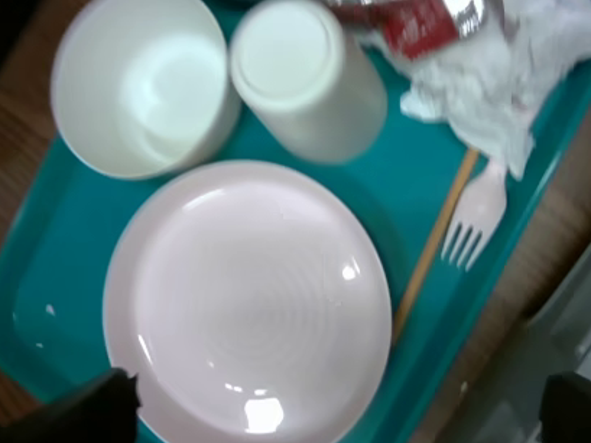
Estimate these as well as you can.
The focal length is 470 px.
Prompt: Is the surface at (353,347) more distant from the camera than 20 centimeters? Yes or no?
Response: Yes

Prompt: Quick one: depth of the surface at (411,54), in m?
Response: About 0.235 meters from the camera.

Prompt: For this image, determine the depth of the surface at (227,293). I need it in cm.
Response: 30.9 centimeters, roughly.

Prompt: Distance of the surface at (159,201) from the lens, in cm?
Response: About 30.5 centimeters from the camera.

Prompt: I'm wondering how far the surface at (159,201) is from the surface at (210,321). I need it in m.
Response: About 0.084 meters apart.

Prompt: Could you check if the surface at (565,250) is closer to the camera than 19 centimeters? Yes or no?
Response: No

